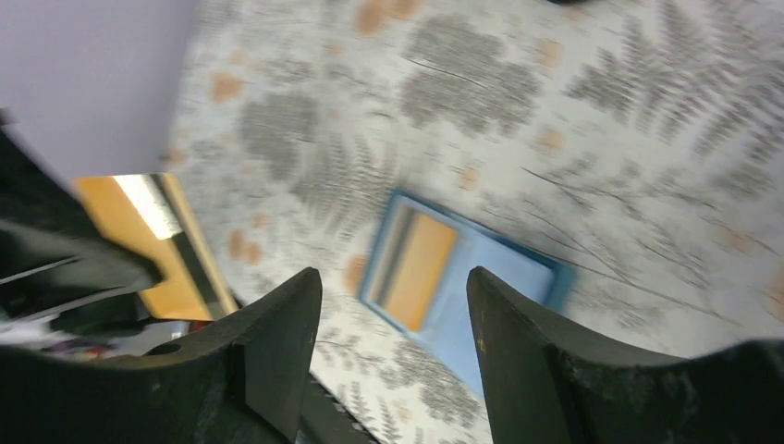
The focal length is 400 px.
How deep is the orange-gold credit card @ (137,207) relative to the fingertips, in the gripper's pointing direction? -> About 3.8 cm
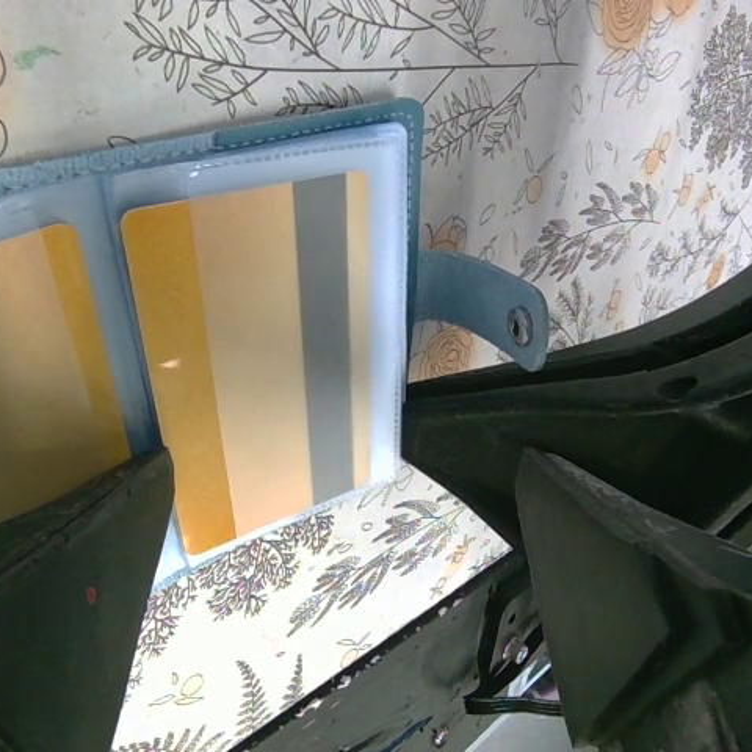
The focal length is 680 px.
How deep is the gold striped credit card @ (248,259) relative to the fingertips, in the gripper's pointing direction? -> About 2.7 cm
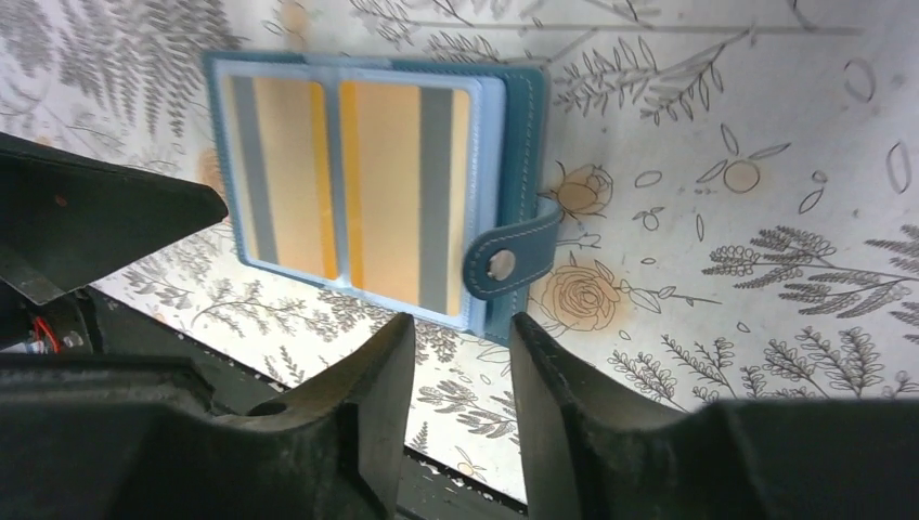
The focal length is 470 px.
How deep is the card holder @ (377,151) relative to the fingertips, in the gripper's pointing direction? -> About 6.2 cm
